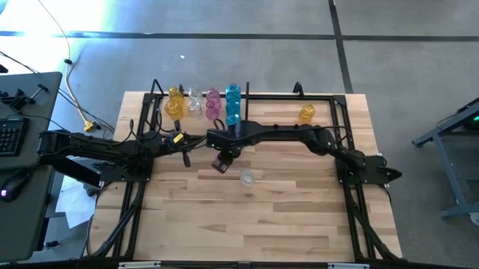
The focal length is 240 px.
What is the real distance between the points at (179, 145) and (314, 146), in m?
0.455
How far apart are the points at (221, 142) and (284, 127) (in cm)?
20.0
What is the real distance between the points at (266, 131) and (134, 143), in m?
0.477
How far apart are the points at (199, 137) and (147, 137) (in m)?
0.196
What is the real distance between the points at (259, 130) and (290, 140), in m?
0.102
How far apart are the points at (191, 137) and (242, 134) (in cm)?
27.5
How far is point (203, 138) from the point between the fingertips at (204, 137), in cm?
0.8
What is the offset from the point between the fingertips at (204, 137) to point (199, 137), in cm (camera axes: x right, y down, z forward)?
-1.8, 0.0, -1.2
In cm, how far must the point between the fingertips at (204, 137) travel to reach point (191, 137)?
5.0
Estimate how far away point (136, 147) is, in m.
0.851
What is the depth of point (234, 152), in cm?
81.4
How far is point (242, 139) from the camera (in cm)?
70.3
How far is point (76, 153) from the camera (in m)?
0.790
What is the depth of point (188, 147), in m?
0.884
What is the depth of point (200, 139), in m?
0.915
